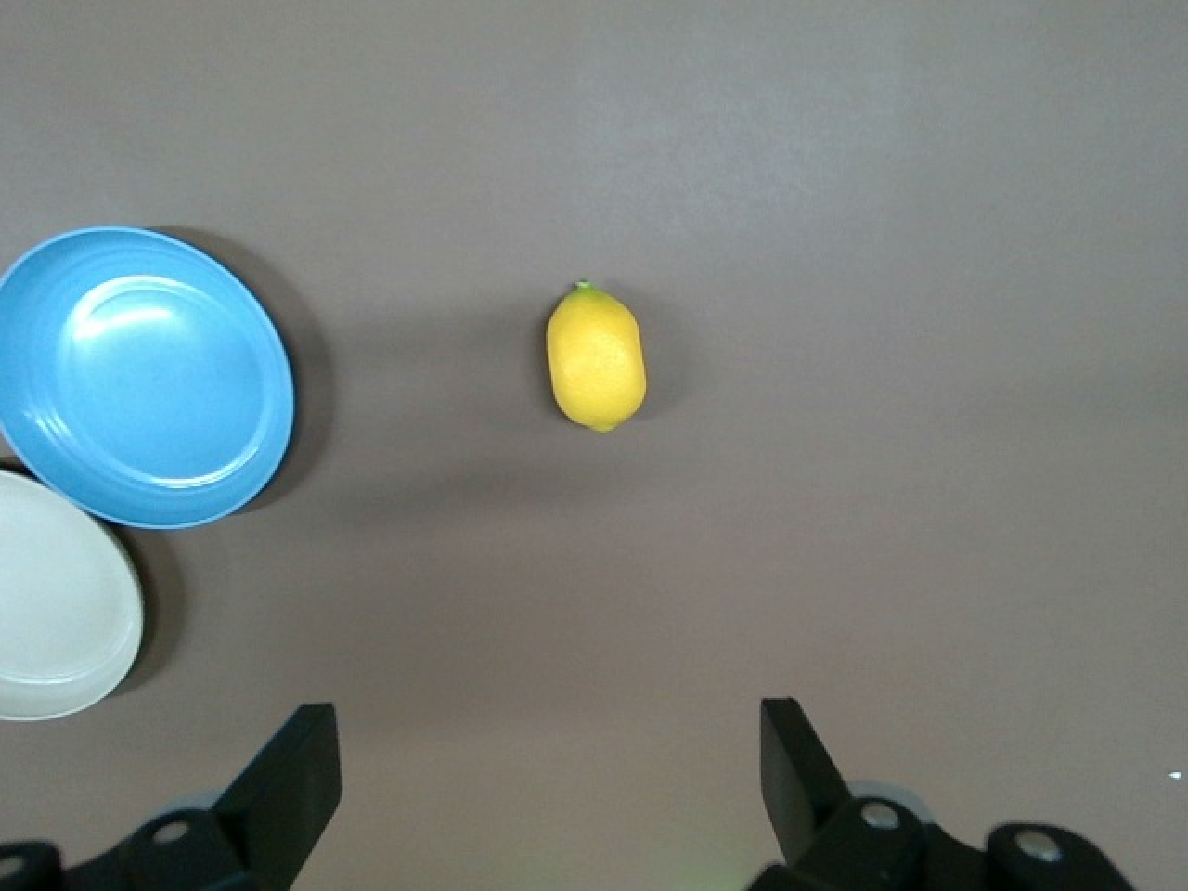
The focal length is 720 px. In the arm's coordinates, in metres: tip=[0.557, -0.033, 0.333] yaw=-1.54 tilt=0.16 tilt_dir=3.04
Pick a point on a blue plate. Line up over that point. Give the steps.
Blue plate: at (145, 379)
Spot straight below the gripper: (585, 417)
Offset right in the picture ~ -0.296 m
Offset up in the picture ~ 0.019 m
Picture right, in the arm's axes = (cos(yaw), sin(yaw)) = (cos(-1.54), sin(-1.54)) = (0.031, -1.000)
Picture up, in the arm's axes = (-sin(yaw), cos(yaw)) = (1.000, 0.031)
Move = offset right * picture right + offset up * picture up = -0.296 * (0.031, -1.000) + 0.019 * (1.000, 0.031) = (0.010, 0.297) m
Target = tip + move = (0.557, -0.033) + (0.010, 0.297) = (0.567, 0.264) m
Length of the move = sqrt(0.010**2 + 0.297**2) = 0.297 m
Lined up before moving (within 0.02 m)? 0.297 >= 0.02, so no
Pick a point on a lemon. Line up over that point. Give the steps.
Lemon: at (596, 353)
Spot straight below the gripper: (585, 417)
Offset right in the picture ~ 0.007 m
Offset up in the picture ~ 0.041 m
Picture right, in the arm's axes = (cos(yaw), sin(yaw)) = (cos(-1.54), sin(-1.54)) = (0.031, -1.000)
Picture up, in the arm's axes = (-sin(yaw), cos(yaw)) = (1.000, 0.031)
Move = offset right * picture right + offset up * picture up = 0.007 * (0.031, -1.000) + 0.041 * (1.000, 0.031) = (0.041, -0.006) m
Target = tip + move = (0.557, -0.033) + (0.041, -0.006) = (0.598, -0.039) m
Length of the move = sqrt(0.041**2 + (-0.006)**2) = 0.041 m
Lined up before moving (within 0.02 m)? 0.041 >= 0.02, so no
